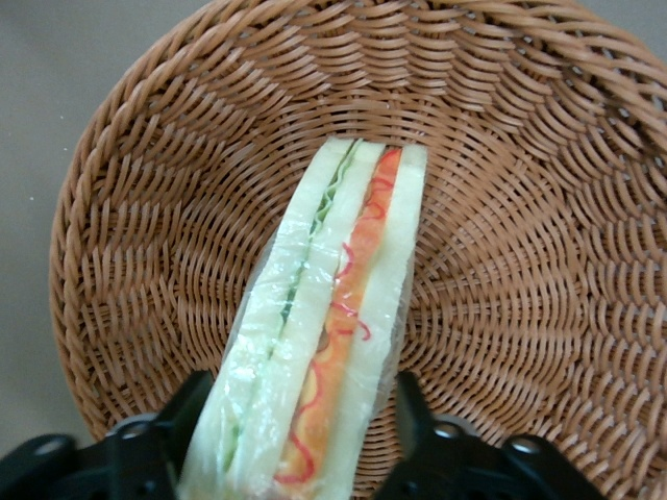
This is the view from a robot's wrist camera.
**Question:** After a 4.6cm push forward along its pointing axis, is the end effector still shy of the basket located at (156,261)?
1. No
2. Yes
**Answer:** 2

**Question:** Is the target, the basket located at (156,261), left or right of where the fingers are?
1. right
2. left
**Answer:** 2

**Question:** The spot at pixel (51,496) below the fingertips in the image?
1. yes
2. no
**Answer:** 1

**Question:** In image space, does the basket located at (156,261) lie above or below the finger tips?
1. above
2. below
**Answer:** 1

